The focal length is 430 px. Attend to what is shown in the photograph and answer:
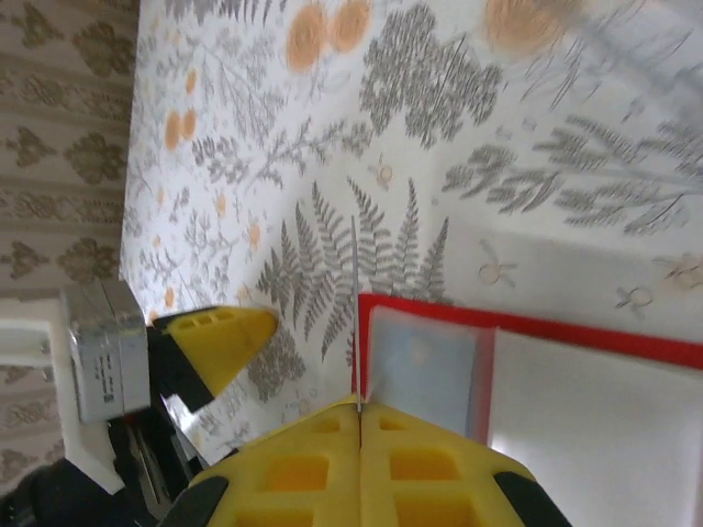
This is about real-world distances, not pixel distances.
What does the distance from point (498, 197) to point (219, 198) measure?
24.2cm

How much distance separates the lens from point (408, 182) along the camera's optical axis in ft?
0.656

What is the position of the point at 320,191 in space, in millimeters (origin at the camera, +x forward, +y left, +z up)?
(247, 20, 41)

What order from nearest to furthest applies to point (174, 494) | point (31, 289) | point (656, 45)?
point (656, 45) < point (174, 494) < point (31, 289)

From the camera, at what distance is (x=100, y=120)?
0.568 meters

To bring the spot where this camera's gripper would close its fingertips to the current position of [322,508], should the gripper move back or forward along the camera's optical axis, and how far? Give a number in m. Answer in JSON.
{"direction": "back", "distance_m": 0.036}

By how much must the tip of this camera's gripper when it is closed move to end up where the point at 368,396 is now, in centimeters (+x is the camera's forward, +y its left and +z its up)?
(11.6, -0.6, -3.0)

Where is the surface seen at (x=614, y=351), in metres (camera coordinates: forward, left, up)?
(0.134, -0.082, -0.028)

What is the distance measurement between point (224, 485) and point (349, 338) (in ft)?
0.548

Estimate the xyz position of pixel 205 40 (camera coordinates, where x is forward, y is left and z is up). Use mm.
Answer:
(367, 129, 193)

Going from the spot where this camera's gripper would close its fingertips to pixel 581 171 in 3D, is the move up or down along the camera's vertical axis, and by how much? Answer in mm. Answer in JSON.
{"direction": "up", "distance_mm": 67}

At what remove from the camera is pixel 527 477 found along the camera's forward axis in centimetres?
6.2

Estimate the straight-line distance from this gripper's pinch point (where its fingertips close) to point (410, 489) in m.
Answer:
0.035

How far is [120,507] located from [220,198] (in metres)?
0.227

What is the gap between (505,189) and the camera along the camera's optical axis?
16.4 centimetres

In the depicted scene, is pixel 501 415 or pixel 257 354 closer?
pixel 501 415

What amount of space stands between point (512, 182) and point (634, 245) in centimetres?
4.8

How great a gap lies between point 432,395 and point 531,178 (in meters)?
0.096

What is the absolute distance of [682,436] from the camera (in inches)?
4.74

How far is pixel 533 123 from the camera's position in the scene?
0.157 meters

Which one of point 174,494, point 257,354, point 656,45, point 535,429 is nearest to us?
point 656,45

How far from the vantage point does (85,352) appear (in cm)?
14.6

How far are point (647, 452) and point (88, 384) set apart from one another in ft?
0.606

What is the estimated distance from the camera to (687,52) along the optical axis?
0.405 ft

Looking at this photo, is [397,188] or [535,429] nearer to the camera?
[535,429]

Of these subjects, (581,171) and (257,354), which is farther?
(257,354)

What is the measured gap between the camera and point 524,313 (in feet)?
0.519
